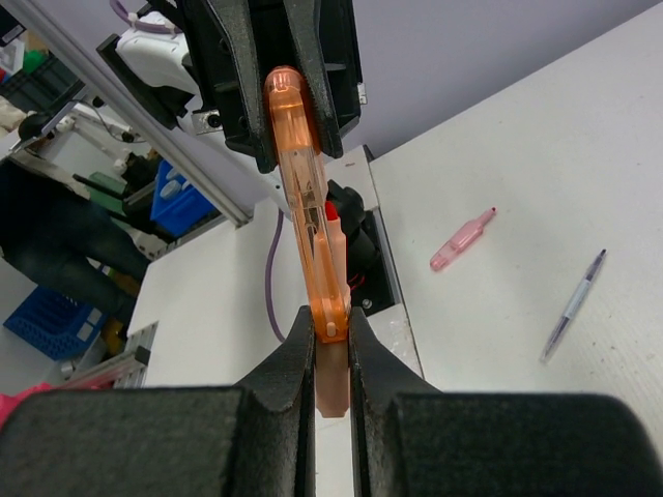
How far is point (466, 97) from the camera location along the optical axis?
0.751 m

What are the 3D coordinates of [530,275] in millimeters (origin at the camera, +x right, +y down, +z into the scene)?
(222, 24, 470)

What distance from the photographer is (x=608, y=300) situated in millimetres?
410

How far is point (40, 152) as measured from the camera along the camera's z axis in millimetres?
2604

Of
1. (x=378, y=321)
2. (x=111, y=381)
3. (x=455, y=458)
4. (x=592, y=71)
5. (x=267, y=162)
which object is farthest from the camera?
(x=111, y=381)

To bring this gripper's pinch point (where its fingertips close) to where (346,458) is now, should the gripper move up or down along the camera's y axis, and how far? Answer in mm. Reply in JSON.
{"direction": "down", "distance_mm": 208}

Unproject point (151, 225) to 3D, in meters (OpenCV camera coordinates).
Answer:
(-0.839, -0.133, 1.811)

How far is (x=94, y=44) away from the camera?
62.5 cm

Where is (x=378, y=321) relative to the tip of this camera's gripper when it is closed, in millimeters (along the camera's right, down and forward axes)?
(53, 70, 389)

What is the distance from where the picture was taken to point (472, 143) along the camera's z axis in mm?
658

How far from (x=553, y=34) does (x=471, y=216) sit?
0.385 meters

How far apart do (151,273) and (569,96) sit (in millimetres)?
916

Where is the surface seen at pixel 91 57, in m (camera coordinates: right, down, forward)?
(-0.392, -0.312, 0.636)

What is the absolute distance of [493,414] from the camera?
0.109ft

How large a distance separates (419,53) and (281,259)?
426mm

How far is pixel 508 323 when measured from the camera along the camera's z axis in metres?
0.451

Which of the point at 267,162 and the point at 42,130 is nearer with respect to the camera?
the point at 267,162

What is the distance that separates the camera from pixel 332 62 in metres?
0.165

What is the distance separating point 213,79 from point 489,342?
1.300ft

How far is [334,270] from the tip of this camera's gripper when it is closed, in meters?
0.031

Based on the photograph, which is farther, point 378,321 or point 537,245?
point 378,321

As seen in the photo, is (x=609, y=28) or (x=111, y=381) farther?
(x=111, y=381)

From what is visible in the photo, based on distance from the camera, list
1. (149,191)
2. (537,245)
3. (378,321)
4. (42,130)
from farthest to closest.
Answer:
1. (149,191)
2. (42,130)
3. (378,321)
4. (537,245)

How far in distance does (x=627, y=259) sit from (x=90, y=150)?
3.354 meters

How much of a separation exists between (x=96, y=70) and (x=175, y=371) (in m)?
0.510

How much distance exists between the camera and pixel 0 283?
2.115 meters

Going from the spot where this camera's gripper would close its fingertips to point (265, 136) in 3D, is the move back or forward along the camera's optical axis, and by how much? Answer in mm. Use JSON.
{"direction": "back", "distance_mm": 43}
